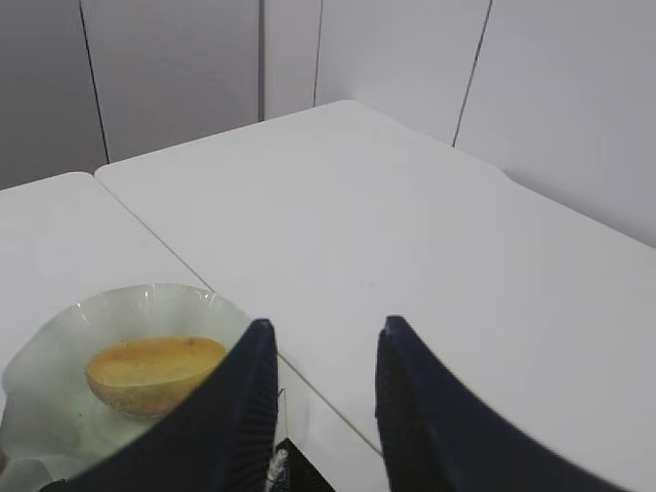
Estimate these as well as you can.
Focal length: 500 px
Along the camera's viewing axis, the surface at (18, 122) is 43.3 inches out.
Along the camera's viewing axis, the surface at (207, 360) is 17.9 inches out.
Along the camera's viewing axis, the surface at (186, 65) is 49.0 inches out.
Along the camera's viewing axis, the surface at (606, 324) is 25.0 inches out.
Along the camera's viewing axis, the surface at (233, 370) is 3.6 inches out.
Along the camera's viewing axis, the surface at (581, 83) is 31.2 inches out.
